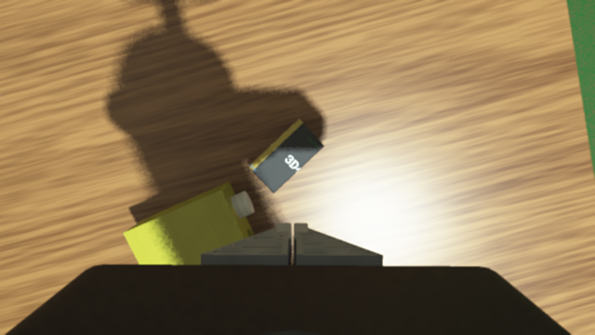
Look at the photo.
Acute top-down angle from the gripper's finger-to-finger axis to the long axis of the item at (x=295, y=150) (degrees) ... 44
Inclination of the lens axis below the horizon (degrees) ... 83
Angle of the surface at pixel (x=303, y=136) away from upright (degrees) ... 90
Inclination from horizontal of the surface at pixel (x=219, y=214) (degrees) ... 0
